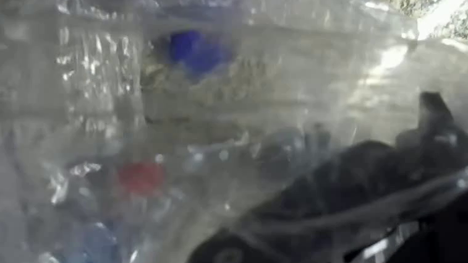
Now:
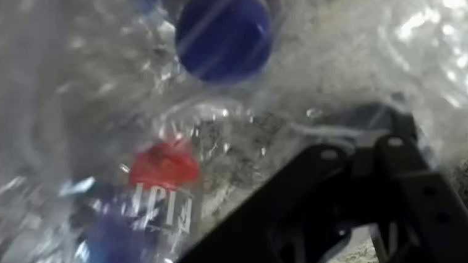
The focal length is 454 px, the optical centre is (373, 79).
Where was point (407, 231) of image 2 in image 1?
on the gripper
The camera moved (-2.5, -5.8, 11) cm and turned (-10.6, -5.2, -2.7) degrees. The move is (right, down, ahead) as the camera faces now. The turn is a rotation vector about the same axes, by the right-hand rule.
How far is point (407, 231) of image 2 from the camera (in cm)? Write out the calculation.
In image 1: it moves with the camera, so can't triangulate
Estimated depth ≈ 9.2 cm
